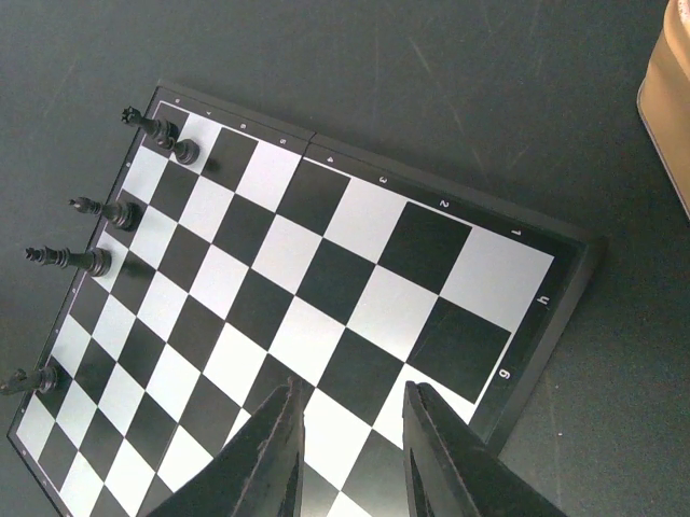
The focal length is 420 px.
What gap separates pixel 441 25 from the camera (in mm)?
210

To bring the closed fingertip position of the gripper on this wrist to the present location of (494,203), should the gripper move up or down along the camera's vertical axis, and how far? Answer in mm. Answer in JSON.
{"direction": "up", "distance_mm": 56}

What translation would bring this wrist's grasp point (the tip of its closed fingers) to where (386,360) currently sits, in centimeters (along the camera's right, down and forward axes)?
(1.7, 1.0, 8.4)

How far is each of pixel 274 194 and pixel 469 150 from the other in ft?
0.33

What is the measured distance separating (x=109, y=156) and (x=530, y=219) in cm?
30.0

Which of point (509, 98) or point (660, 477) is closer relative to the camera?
point (660, 477)

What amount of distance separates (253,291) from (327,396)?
66mm

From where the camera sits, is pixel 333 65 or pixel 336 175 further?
pixel 333 65

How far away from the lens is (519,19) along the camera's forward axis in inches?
7.58

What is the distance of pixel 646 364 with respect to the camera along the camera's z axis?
15.2 cm

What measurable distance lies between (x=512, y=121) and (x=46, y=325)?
0.35 m

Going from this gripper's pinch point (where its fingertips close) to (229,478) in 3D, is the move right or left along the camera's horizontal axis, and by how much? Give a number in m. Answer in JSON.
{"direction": "left", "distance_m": 0.018}

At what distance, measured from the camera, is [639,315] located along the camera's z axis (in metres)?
0.15

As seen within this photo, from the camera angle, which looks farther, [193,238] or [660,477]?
[193,238]

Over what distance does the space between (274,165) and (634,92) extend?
0.539ft

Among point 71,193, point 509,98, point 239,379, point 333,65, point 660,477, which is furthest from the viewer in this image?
point 71,193

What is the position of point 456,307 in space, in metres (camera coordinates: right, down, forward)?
(0.047, 0.019, 0.170)

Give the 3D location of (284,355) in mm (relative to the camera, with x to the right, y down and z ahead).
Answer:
(-27, 46, 203)

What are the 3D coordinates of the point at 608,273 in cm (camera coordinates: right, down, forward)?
(10.4, 0.5, 16.2)

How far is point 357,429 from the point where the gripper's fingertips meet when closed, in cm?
9.4

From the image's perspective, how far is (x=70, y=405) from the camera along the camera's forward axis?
0.891ft

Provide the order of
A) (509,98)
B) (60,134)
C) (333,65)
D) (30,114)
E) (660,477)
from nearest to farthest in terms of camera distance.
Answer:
(660,477) < (509,98) < (333,65) < (60,134) < (30,114)

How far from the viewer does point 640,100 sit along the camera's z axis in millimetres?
161

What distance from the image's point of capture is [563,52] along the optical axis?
18.2 cm

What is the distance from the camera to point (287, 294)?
20.8 cm

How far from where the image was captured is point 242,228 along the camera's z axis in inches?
8.96
